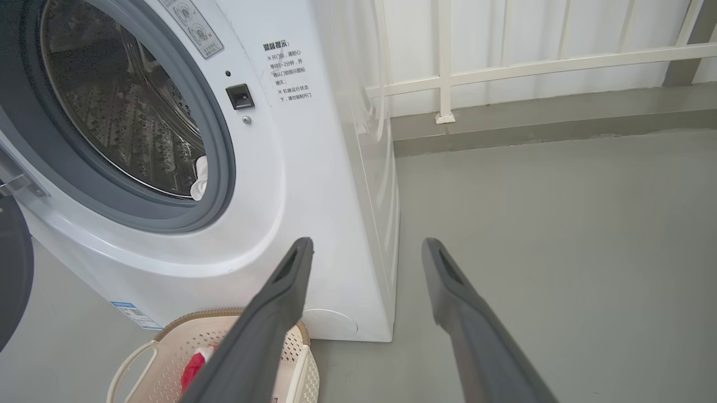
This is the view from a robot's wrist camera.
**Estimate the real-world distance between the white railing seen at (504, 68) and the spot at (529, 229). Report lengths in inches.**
Best guess: 28 in.

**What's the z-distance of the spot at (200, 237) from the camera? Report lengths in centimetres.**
That's 42 cm.

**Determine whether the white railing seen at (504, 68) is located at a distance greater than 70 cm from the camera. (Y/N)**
Y

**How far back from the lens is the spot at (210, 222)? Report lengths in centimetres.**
It's roughly 40 cm from the lens.

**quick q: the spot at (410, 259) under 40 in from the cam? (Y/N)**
Y

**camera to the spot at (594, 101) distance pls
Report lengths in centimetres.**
The spot at (594, 101) sits about 104 cm away.

